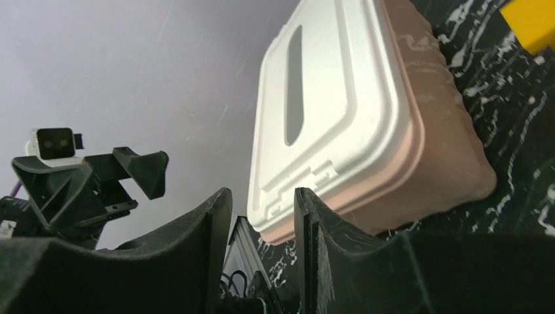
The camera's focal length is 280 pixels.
Input: So how far away from us is the surface at <381, 82> in this picture?
Output: The depth is 7.2 inches.
Input: Guess how far the surface at <179, 210> is from the lens.
Output: Maybe 29.5 inches.
Input: Measure how far the surface at <181, 248> and the surface at <381, 82> are from each other.
Output: They're about 6.4 inches apart.
Input: Please compute the straight-line distance between the surface at <98, 114> and the surface at <107, 291>.
Output: approx 27.5 inches
Input: Find which of the surface at <107, 291> and the surface at <98, 114> lies farther from the camera.
Output: The surface at <98, 114> is more distant.
Input: How far does the camera sit from the surface at <227, 99>?
Output: 27.6 inches or so.
Input: Is the distance from the camera to the surface at <181, 248> smaller than the distance from the camera to the surface at <436, 127>?
Output: yep
